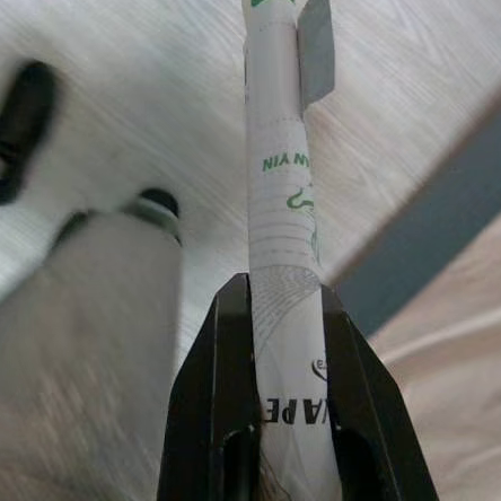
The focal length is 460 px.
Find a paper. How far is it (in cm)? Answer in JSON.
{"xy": [296, 445], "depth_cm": 6.6}
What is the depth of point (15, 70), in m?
0.557
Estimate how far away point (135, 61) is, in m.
0.574
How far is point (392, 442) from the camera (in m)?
0.063
